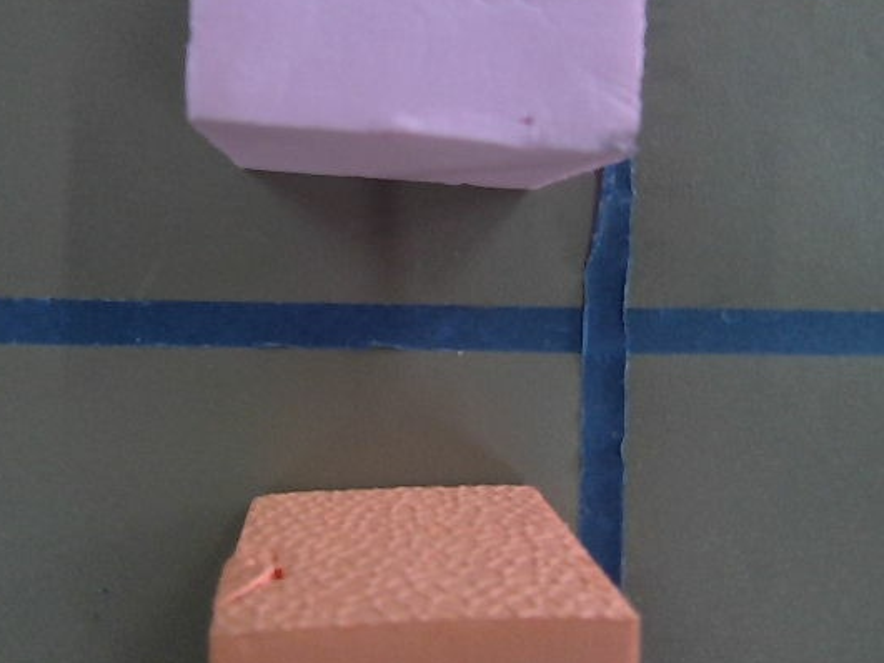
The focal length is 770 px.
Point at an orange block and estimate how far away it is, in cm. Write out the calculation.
Pixel: (387, 578)
Opposite edges: (222, 578), (606, 578)
Apparent span = 606 - 222 = 384 px
Physical span: about 5.9 cm
Depth = focal length * physical span / apparent span = 770 * 5.9 / 384 = 11.8 cm
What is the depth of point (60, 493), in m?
0.164
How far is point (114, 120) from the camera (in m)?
0.162
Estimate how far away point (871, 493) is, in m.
0.168
